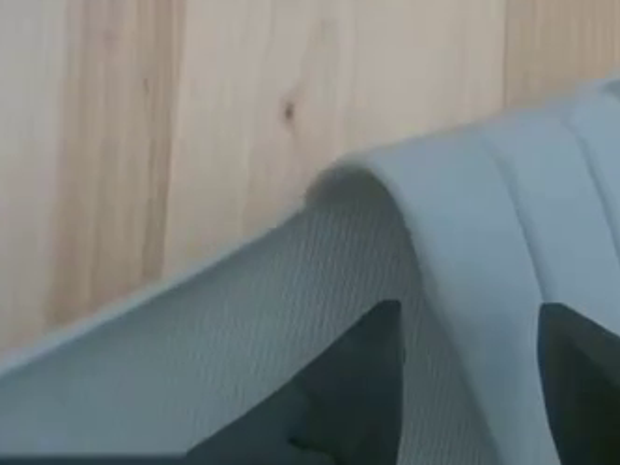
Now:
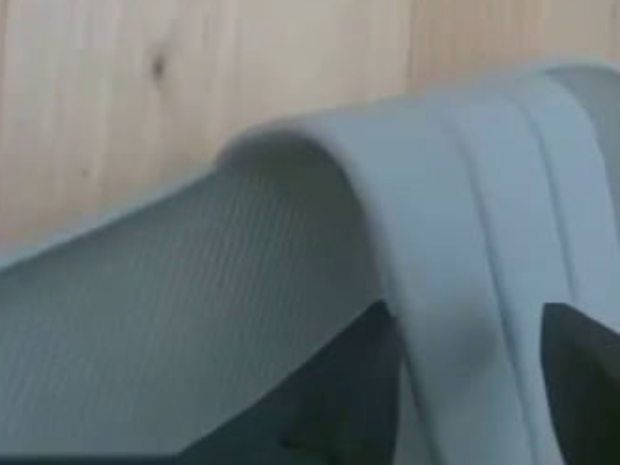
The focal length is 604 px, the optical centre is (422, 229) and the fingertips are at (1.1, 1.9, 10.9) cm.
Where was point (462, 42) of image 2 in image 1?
[555, 65]
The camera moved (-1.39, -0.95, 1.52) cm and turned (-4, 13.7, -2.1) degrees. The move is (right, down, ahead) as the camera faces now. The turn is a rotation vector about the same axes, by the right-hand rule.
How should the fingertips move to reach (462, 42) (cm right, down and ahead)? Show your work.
In image 1: (555, 65)
Lens distortion: small
Without the rotation = (555, 65) rotated by (4, -13.7, 2.1) degrees = (416, 26)
Disparity in x = 416 − 462 = -46 px
Pixels from centre = 416 − 422 = -6 px
Depth = (focal length × move right − pixels from centre × move ahead) / disparity = (604 × (-1.39) − (-6) × 1.52) / (-46) = (-839.56 − (-9.12)) / (-46) = -830.44 / (-46) = 18.1 cm
Right of the camera = (x − centre x) × depth / focal length = (462 − 422) × 18.1 / 604 = 1.2 cm
Down from the camera = (y − centre y) × depth / focal length = (42 − 229) × 18.1 / 604 = -5.6 cm
From the fingertips = (right, down, depth) − fingertips = (1.2, -5.6, 18.1) − (1.1, 1.9, 10.9) = (0.1, -7.5, 7.2) cm
Is that point where the fingertips would close? no
